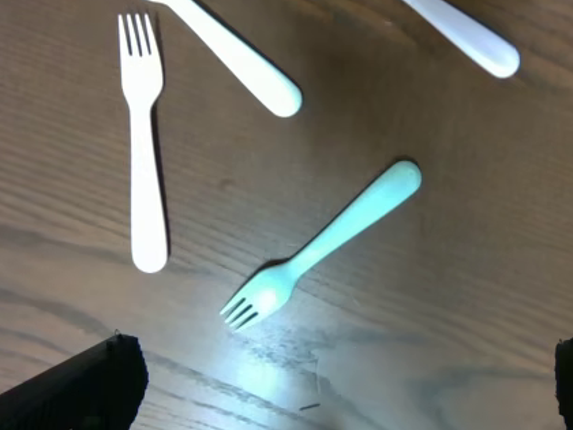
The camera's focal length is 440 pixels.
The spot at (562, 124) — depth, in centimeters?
27.1 cm
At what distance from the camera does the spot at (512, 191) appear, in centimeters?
27.7 cm
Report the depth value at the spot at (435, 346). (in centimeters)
28.9 cm
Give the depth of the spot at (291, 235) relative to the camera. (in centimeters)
29.4 cm
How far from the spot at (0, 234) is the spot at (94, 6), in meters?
0.160 m
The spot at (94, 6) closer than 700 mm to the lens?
yes
